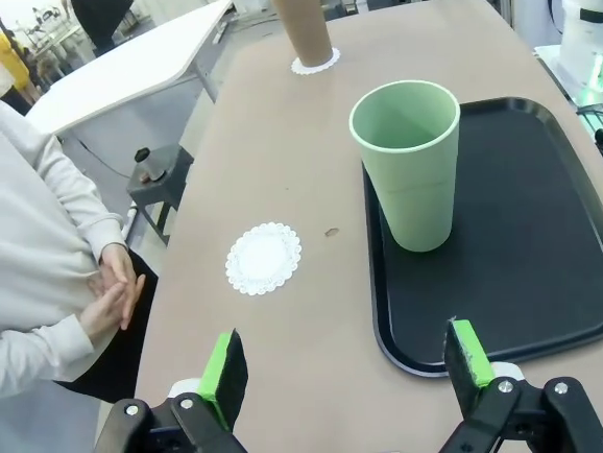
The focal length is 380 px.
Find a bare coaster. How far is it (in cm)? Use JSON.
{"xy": [263, 259], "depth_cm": 43.8}
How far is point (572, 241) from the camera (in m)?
0.34
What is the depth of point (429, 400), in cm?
29.4
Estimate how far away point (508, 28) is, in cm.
60.7
